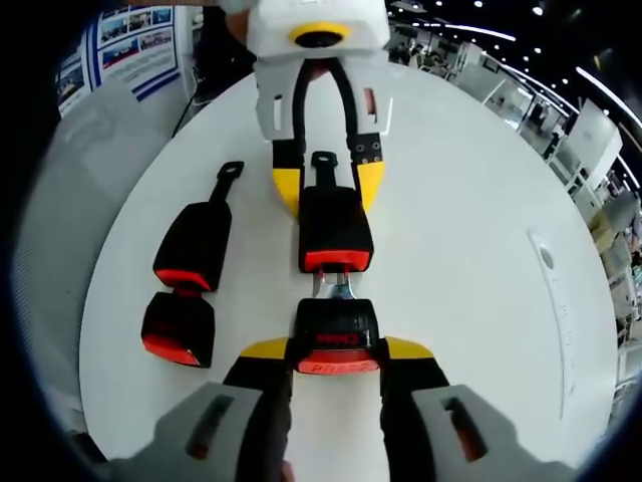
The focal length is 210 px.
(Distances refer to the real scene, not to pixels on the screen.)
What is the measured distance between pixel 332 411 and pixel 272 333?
66mm

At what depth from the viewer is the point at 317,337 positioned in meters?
0.109

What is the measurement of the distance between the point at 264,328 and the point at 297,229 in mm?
86

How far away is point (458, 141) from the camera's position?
330 millimetres

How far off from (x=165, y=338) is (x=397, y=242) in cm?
19.2

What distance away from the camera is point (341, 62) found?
4.01 inches

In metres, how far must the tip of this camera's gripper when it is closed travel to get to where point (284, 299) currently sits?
0.047

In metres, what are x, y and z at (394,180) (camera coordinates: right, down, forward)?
(0.075, -0.075, 0.227)

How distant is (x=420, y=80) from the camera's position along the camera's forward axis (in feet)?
2.290

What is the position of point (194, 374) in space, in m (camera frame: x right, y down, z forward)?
(-0.095, 0.090, 0.106)

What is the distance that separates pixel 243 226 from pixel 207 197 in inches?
2.54

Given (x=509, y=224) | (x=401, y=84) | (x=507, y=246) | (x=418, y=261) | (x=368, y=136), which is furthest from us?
(x=401, y=84)

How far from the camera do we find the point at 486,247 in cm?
18.7

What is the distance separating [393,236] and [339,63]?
0.483 feet

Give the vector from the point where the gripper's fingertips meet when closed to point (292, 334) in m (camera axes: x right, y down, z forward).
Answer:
(-0.029, -0.002, 0.007)

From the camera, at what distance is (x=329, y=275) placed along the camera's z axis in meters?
0.149

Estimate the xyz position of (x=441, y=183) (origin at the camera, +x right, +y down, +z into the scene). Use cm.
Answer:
(14.4, -8.0, 23.7)

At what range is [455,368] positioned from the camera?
0.122m

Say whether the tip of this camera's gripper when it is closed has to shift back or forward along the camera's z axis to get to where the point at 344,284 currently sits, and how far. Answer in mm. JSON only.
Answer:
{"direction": "forward", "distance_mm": 20}

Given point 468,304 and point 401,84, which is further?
point 401,84

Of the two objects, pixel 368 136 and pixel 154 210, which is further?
pixel 154 210

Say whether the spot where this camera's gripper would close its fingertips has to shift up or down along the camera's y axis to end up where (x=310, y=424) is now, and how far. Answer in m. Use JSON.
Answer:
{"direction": "down", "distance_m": 0.052}

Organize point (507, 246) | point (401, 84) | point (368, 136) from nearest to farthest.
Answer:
point (368, 136)
point (507, 246)
point (401, 84)

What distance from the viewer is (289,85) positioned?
4.42 inches

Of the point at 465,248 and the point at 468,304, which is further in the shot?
the point at 465,248

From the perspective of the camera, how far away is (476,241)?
190mm

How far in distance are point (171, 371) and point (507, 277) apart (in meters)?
0.321
